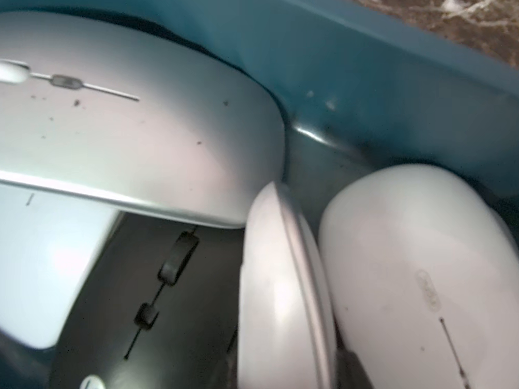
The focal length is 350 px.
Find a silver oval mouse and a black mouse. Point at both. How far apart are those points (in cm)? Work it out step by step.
Silver oval mouse: at (67, 104), depth ~ 10.0 cm
Black mouse: at (147, 336), depth ~ 11.1 cm
Gap in the image plane ~ 7.0 cm
Depth gap = 11.1 - 10.0 = 1.1 cm
Distance = sqrt(gap in the image plane**2 + depth gap**2) = sqrt(7.0**2 + 1.1**2) = 7.1 cm
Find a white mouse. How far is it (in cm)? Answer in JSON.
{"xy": [33, 237], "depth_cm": 12.5}
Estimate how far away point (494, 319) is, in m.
0.097
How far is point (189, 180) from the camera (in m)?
0.101
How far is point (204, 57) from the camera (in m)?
0.118
